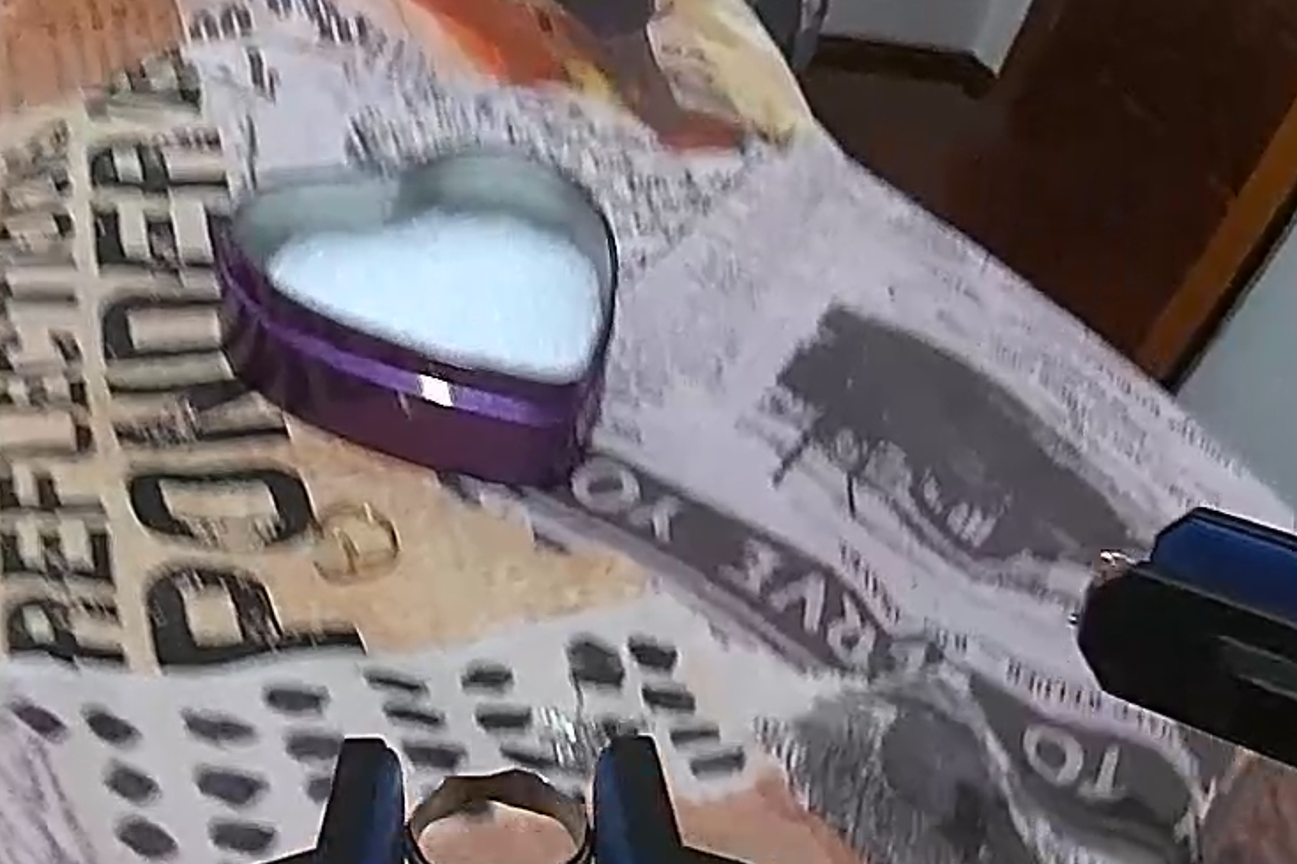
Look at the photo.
<question>To move the purple heart-shaped box at x=407, y=394 to the centre of the picture, should it be slid right or left?</question>
<answer>right</answer>
<question>If you ran np.fliplr on the photo, which side would the purple heart-shaped box at x=407, y=394 appear on, left or right?</question>
<answer>right</answer>
